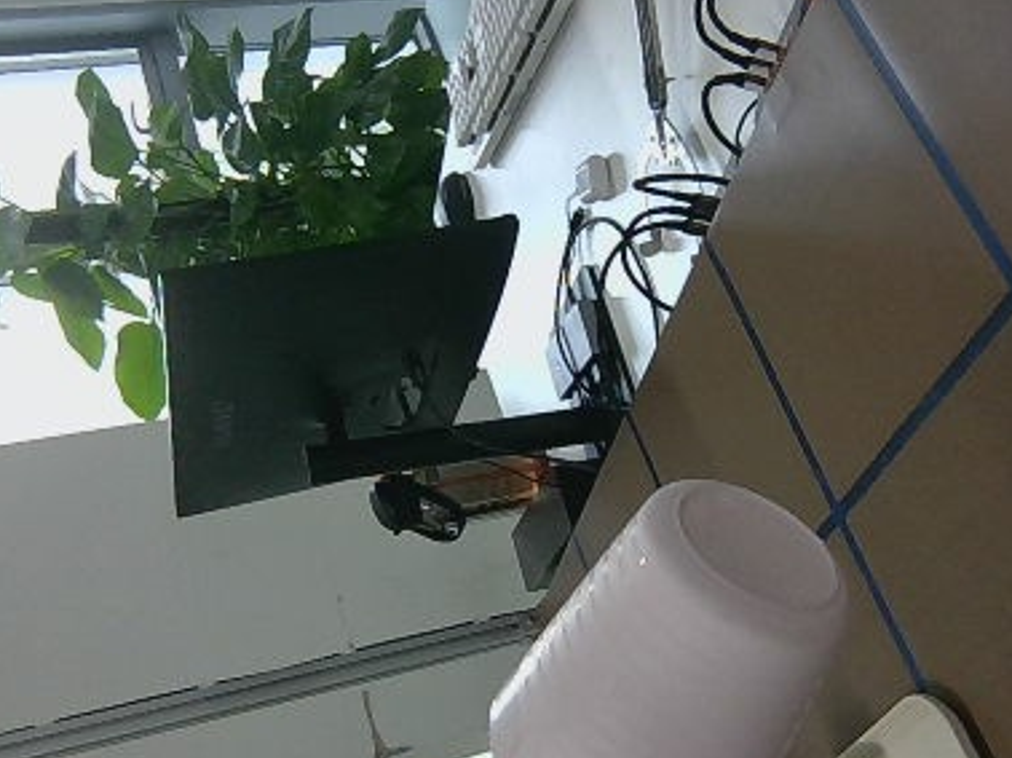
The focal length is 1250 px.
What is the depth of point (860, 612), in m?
0.823
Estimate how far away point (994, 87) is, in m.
0.619
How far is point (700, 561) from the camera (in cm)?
30.6
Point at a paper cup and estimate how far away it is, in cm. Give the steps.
Position in the image: (659, 700)
Endpoints: (560, 613), (791, 738)
Span in the image = √((791 − 560)² + (738 − 613)²) = 263 px
Actual span ≈ 6.7 cm
Depth = focal length × actual span ÷ span in the image = 1250 × 6.7 ÷ 263 = 31.8 cm
